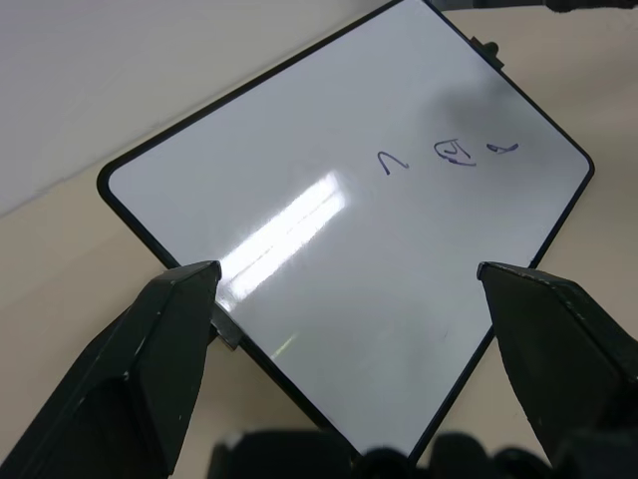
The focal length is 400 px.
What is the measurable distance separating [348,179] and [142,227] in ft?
0.364

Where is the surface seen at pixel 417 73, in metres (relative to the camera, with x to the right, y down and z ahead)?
(0.070, -0.119, 0.276)

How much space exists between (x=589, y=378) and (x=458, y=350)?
0.148m

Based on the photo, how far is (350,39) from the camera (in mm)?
262

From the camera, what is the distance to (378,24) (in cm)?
27.8

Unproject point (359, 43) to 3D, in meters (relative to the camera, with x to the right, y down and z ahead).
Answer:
(0.028, -0.134, 0.264)

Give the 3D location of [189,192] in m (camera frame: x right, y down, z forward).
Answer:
(-0.062, -0.024, 0.189)

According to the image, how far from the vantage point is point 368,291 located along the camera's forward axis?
201 millimetres

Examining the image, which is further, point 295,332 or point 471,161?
point 471,161

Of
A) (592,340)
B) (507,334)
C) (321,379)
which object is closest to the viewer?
(592,340)

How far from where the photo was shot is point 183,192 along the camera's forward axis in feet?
0.617

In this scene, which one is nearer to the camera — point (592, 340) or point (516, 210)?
point (592, 340)

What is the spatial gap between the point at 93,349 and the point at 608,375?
8.2cm

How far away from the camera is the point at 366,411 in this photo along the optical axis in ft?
0.586

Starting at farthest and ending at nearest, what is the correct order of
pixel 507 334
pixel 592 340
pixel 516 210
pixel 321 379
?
pixel 516 210 → pixel 321 379 → pixel 507 334 → pixel 592 340

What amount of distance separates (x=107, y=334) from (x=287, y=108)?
0.186 metres

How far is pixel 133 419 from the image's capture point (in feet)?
0.202

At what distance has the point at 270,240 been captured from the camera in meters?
0.194

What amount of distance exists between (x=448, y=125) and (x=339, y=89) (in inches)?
3.17

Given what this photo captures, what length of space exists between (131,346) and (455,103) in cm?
27.6

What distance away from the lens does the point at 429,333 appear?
0.664 ft

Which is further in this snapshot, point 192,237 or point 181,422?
point 192,237

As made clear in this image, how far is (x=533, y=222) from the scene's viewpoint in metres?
0.261
